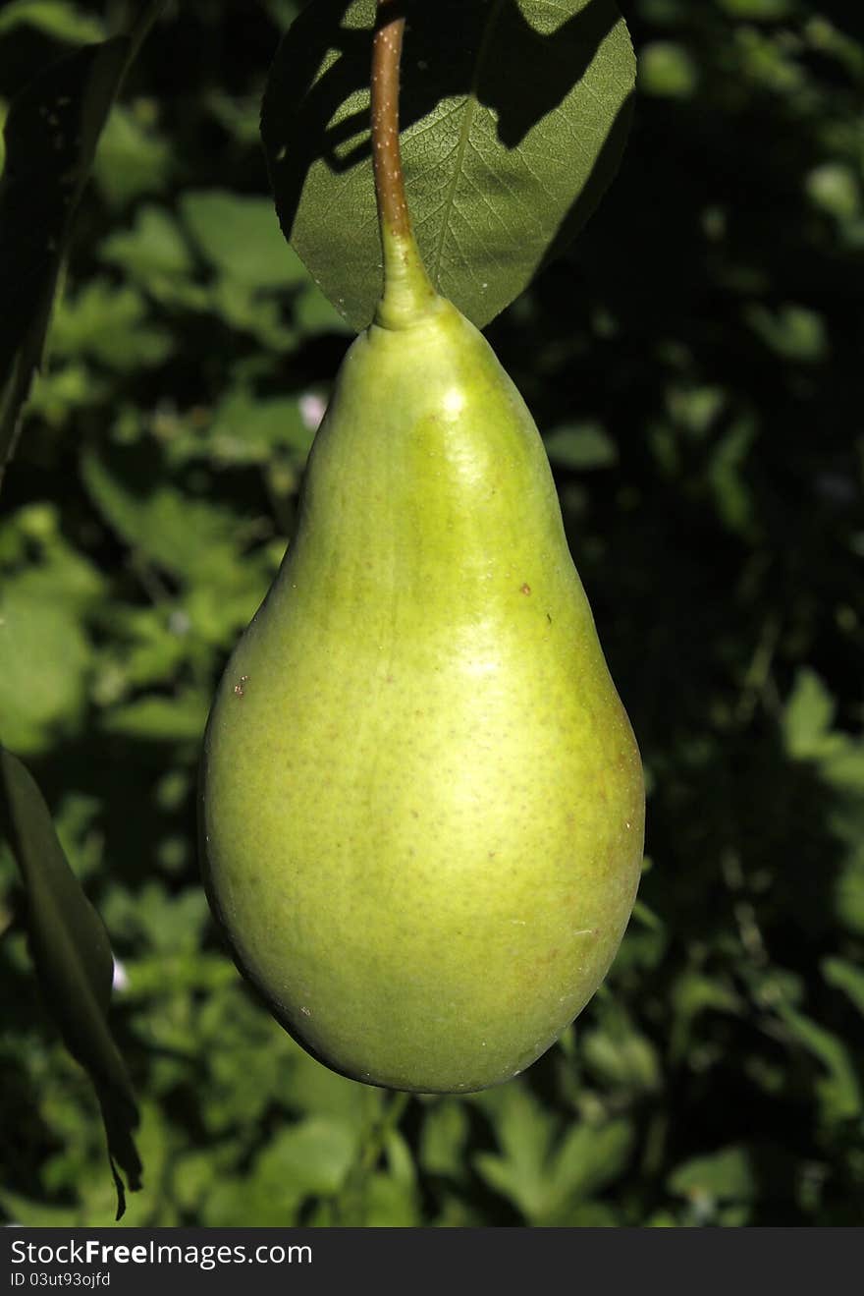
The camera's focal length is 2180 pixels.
Operator: length the pear at (418,715) please
[centimetres] Answer in JSON.
Robot: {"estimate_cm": 14.5}
Operator: How far should the jaws open to grab the pear at (418,715) in centimetres? Answer in JSON.
Robot: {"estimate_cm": 5.6}
